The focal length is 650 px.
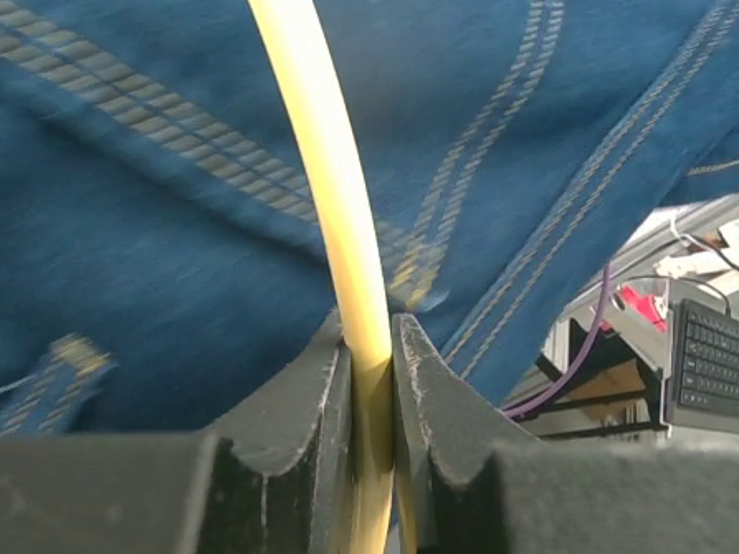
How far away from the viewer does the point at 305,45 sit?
97mm

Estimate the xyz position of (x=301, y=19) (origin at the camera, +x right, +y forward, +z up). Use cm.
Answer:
(-1.0, 9.6, 3.9)

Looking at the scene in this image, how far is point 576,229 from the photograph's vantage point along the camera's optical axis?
0.242m

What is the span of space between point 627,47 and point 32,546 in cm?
23.5

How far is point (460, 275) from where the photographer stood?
0.223 metres

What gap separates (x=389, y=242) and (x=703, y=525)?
17.7 cm

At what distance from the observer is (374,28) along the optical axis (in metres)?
0.189

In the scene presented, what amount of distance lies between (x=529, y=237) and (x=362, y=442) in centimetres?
13.7

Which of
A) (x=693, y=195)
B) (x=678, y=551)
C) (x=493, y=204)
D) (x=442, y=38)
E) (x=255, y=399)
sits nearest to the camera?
(x=678, y=551)

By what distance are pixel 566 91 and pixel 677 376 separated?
618 millimetres

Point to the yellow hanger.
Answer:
(301, 106)

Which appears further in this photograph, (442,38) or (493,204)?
(493,204)

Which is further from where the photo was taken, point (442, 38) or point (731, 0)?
point (731, 0)

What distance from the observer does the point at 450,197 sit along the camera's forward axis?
0.706 feet

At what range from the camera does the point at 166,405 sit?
7.87 inches

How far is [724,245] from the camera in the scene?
74.0 centimetres

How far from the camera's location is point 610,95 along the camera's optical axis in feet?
0.734

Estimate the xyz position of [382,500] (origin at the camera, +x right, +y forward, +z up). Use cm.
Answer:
(0.3, 12.6, -4.2)
